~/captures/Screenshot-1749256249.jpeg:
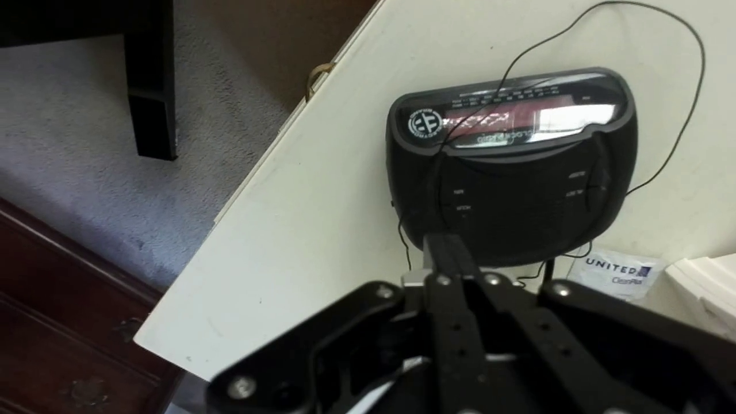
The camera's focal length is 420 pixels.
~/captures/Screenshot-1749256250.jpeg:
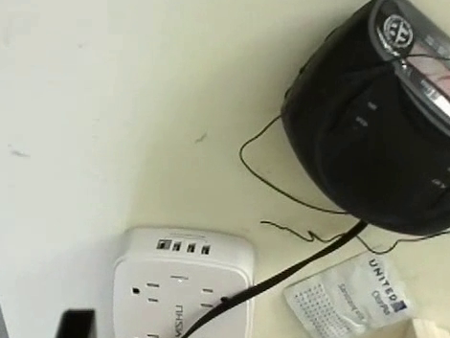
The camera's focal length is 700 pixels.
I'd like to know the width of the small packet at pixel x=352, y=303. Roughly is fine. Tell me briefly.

Roughly 8 centimeters.

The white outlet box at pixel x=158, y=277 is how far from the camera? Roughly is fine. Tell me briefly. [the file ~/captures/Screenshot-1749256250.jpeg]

Roughly 48 centimeters.

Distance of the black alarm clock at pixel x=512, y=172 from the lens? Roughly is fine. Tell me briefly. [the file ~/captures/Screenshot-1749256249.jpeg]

The camera is 22 centimeters from the black alarm clock at pixel x=512, y=172.

